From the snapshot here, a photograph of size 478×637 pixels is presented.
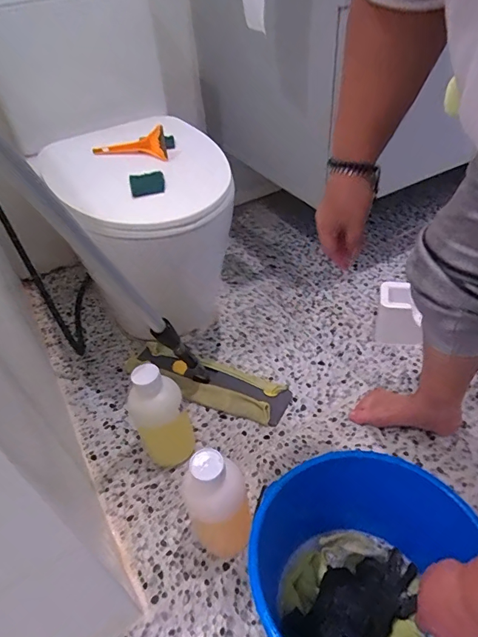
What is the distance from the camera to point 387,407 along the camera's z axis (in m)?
0.841

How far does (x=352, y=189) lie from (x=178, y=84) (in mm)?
819

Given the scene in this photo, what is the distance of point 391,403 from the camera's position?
2.766 feet

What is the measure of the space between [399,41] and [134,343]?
0.857m

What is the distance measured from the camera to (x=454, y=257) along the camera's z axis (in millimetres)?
571

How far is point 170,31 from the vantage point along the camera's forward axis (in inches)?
40.94

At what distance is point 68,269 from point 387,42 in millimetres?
1195

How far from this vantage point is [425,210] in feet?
4.655

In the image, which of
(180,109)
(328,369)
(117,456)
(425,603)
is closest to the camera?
(425,603)

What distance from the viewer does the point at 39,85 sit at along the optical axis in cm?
98.1

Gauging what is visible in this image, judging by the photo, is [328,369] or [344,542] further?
[328,369]

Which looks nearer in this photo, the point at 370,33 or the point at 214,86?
the point at 370,33

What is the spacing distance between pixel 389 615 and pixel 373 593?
0.098ft

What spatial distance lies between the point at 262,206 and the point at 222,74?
0.464 metres

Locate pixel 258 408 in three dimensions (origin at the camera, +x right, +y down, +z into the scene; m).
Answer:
(0.042, 0.191, 0.904)

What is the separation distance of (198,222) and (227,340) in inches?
16.43

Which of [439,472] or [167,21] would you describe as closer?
[439,472]

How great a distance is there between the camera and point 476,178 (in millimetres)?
536

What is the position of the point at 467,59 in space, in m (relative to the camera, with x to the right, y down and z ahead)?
(0.142, -0.161, 0.267)

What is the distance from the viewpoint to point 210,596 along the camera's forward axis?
65.5 cm

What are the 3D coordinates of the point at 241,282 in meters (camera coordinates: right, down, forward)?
(0.008, -0.106, 1.248)

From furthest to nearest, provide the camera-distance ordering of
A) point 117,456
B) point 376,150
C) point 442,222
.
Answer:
point 117,456 → point 442,222 → point 376,150

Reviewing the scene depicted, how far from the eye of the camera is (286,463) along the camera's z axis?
0.801 metres
